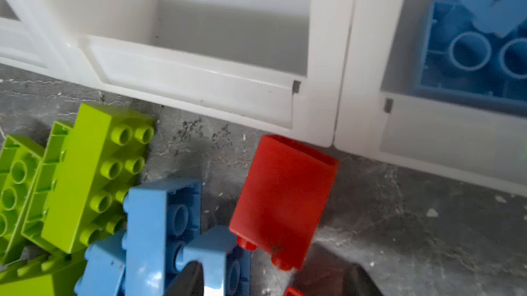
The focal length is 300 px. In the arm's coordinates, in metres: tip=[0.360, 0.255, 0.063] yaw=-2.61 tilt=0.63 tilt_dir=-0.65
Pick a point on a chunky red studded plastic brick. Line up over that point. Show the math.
Chunky red studded plastic brick: at (284, 208)
Where the gripper would land: (287, 253)
Offset right in the image: about -0.001 m
Offset up in the image: about 0.016 m
Image right, in the arm's axes = (cos(yaw), sin(yaw)) = (cos(-2.61), sin(-2.61)) = (-0.862, -0.507)
Image up, in the arm's axes = (-sin(yaw), cos(yaw)) = (0.507, -0.862)
Move = offset right * image right + offset up * image up = -0.001 * (-0.862, -0.507) + 0.016 * (0.507, -0.862) = (0.009, -0.013) m
Goal = tip + move = (0.360, 0.255) + (0.009, -0.013) = (0.369, 0.242) m
Distance to move = sqrt(0.009^2 + (-0.013)^2) = 0.016 m
Lined up before moving (within 0.02 m)? 0.016 < 0.02, so yes
